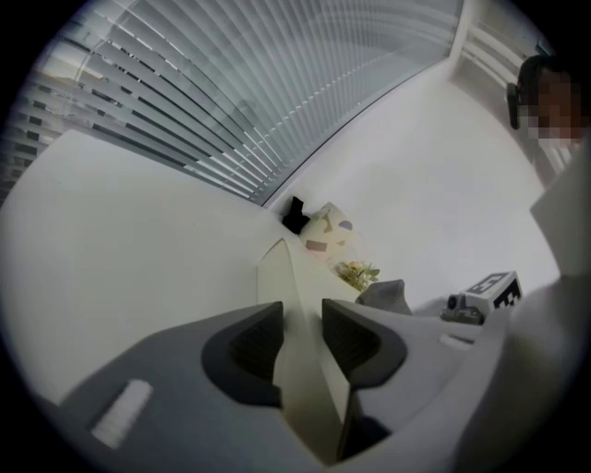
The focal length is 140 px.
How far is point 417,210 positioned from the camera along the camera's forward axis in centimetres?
53.6

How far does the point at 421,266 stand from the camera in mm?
518

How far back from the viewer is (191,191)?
197 mm

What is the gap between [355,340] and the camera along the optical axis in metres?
0.060

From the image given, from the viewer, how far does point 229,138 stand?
0.255m

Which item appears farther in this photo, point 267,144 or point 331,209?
point 331,209

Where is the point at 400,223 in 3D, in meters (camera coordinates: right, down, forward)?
(0.487, -0.057, 0.568)

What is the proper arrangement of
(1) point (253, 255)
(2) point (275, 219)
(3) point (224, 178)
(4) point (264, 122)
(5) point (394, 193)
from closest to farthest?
1. (1) point (253, 255)
2. (4) point (264, 122)
3. (3) point (224, 178)
4. (2) point (275, 219)
5. (5) point (394, 193)

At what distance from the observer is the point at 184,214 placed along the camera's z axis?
149 millimetres

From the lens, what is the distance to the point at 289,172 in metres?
0.448

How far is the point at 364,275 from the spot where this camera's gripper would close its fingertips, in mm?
461

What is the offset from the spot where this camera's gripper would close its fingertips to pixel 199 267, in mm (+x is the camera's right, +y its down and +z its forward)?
(-104, -21, 10)

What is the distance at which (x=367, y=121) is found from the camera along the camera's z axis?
43.5 centimetres

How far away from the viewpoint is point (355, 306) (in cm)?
7.8

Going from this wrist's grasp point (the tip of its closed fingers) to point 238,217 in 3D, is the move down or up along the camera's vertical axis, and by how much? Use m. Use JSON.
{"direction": "up", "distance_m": 0.090}

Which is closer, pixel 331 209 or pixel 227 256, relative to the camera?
pixel 227 256

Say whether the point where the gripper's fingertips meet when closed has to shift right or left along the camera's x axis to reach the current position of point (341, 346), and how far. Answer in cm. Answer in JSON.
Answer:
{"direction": "right", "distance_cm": 2.0}

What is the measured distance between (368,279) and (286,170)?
0.499 metres

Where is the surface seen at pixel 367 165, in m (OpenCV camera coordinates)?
(0.361, -0.358, 0.630)

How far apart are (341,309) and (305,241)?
442 millimetres

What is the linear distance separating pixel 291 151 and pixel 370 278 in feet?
1.730

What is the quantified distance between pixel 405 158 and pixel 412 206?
25.7 centimetres

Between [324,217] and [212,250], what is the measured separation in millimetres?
416

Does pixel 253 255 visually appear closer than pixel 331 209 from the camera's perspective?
Yes

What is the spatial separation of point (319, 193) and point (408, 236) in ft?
1.577

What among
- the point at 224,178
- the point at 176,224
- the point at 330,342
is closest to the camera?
the point at 330,342

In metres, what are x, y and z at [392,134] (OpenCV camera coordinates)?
(0.521, -0.548, 0.568)
